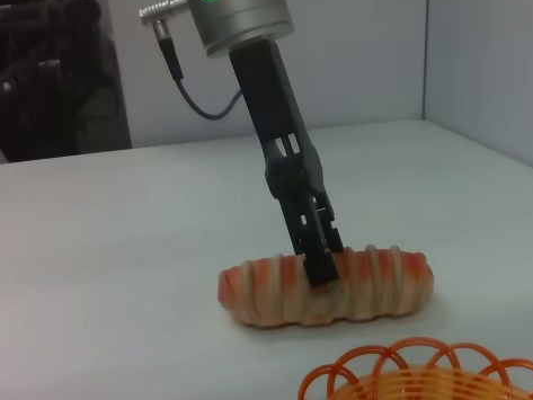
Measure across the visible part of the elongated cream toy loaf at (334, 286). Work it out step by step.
Real size: about 14.3 cm
Edges: (219, 298), (433, 277)
Apparent size = sqrt((433 - 219)^2 + (298 - 277)^2) = 215 px
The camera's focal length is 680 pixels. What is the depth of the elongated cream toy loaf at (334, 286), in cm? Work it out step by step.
Distance = focal length * real size / apparent size = 680 * 14.3 / 215 = 45.2 cm
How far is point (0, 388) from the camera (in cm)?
39.7
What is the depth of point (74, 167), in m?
0.792
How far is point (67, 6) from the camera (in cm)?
128.9
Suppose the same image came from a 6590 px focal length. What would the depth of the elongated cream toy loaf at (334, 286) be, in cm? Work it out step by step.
Distance = focal length * real size / apparent size = 6590 * 14.3 / 215 = 438.3 cm
